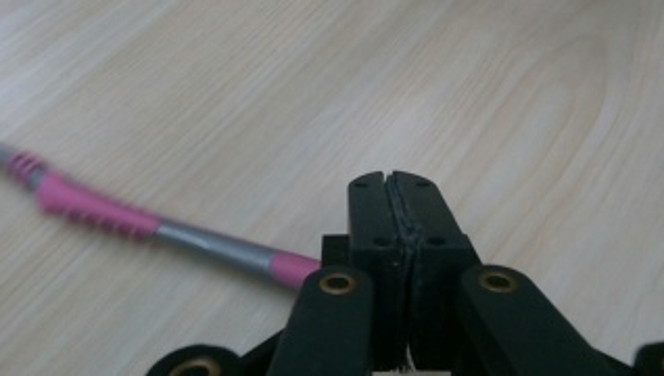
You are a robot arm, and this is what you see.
Measured from the camera, the farther of the surface at x=67, y=13 and the toothbrush at x=120, y=222 is the surface at x=67, y=13.
The distance from the surface at x=573, y=103 to the surface at x=529, y=222 is 1.8 inches.
The camera is separated from the surface at x=310, y=145 by 5.4 inches.
The surface at x=529, y=222 is at a depth of 4.8 inches.
In the real scene, the surface at x=153, y=237 and the toothbrush at x=120, y=222 are separated by 0.4 inches, point to point.
